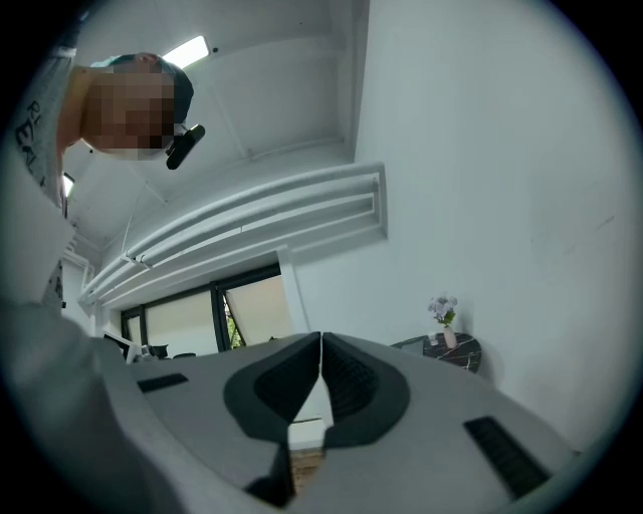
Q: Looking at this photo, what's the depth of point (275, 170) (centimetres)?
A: about 168.8 cm
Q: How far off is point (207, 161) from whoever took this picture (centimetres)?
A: about 158.3 cm
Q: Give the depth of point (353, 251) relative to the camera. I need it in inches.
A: about 54.8 in
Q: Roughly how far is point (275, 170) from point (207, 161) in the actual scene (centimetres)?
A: about 105.5 cm
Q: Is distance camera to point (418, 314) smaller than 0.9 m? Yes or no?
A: no
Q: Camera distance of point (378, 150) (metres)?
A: about 1.060 m
